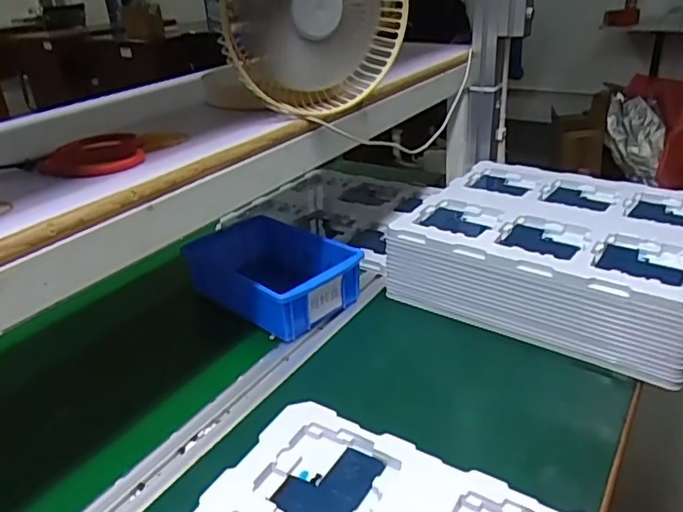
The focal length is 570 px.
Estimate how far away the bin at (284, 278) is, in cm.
70.1
